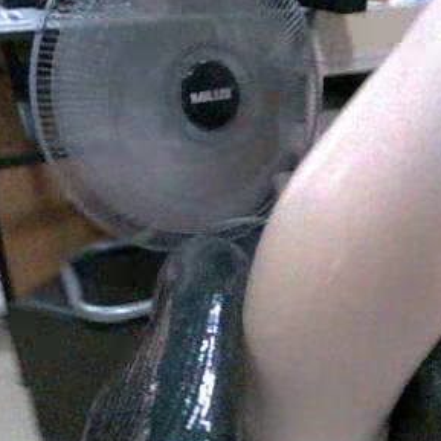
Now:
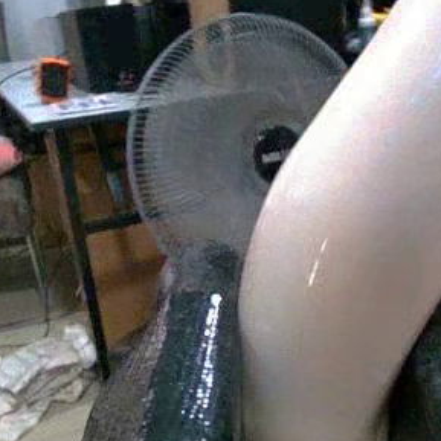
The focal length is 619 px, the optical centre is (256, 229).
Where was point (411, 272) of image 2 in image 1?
moved
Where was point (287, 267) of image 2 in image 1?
moved
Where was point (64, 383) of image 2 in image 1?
out of view
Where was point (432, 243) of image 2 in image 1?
moved
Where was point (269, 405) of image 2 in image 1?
moved
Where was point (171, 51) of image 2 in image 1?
out of view
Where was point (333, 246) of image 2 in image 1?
moved
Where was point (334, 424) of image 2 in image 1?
moved
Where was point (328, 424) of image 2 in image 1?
moved
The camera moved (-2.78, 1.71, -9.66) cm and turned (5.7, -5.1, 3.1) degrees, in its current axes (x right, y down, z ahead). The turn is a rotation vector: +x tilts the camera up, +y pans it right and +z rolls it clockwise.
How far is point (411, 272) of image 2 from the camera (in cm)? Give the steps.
In image 1: it moved, so can't triangulate
Depth ≈ 6.2 cm
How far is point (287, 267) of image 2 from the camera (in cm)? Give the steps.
In image 1: it moved, so can't triangulate
Depth ≈ 6.7 cm
